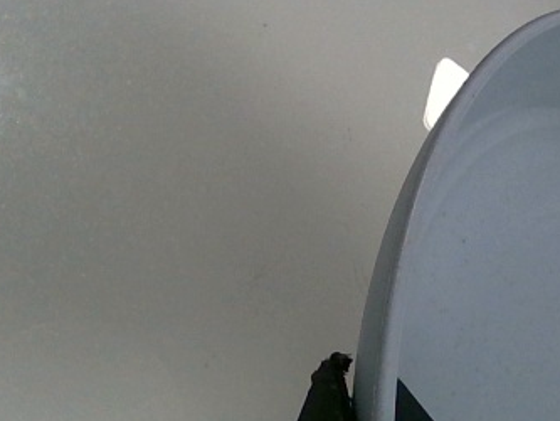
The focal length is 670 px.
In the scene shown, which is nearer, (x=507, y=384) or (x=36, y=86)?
(x=507, y=384)

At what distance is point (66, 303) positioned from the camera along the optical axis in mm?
312

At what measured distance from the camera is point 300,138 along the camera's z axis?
16.61 inches

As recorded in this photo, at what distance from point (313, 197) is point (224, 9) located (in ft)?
0.43

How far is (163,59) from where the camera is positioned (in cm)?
38.2

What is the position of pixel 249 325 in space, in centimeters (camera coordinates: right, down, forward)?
(-1.6, 6.2, 36.2)

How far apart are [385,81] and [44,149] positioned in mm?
255

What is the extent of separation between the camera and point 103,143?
0.34 meters

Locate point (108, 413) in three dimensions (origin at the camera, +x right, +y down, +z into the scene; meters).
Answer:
(-0.080, 0.094, 0.310)

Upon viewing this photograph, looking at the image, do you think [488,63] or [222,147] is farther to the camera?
[222,147]

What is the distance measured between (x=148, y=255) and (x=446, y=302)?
0.23 m

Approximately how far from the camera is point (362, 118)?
0.46 meters

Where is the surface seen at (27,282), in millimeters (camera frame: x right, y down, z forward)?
(-116, 33, 306)

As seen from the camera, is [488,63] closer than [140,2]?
Yes

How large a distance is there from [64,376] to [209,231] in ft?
0.35

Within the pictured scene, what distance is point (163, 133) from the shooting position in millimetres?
366

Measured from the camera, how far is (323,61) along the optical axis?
1.494 feet

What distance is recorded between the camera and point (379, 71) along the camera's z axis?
0.48 meters

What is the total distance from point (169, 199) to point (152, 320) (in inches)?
2.54

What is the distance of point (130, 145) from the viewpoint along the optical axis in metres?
0.35

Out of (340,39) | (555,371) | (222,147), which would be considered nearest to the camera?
(555,371)

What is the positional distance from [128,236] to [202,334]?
0.206 feet

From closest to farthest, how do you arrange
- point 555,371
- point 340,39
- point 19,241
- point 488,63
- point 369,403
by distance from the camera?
point 369,403 → point 488,63 → point 555,371 → point 19,241 → point 340,39
